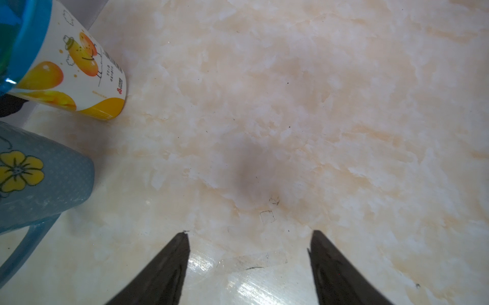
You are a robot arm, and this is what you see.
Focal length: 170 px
Report the blue flowered mug at (46, 174)'s offset above or below the gripper's aim line in the end effector's frame.
0.015 metres up
Along the approach direction, how far must the gripper still advance to reach the blue flowered mug at (46, 174)?
approximately 0.042 metres
Does the blue flowered mug at (46, 174) lie on the left-hand or right-hand side of the gripper?
left
